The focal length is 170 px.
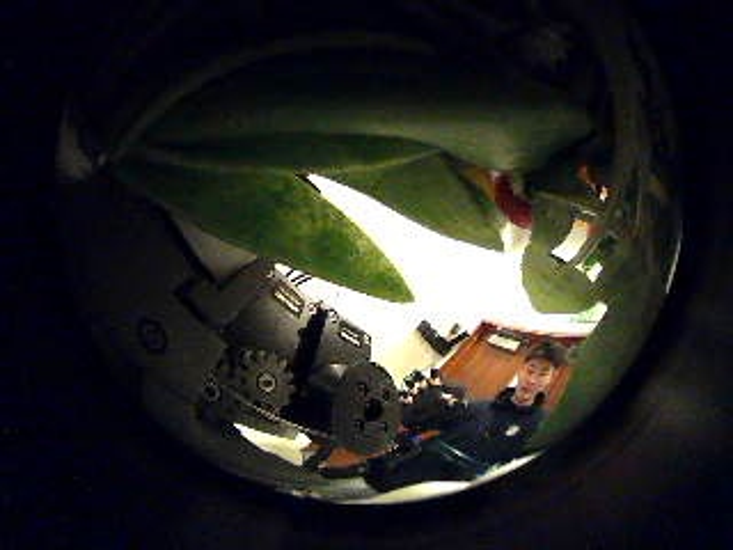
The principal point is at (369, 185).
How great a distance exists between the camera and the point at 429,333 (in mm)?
902
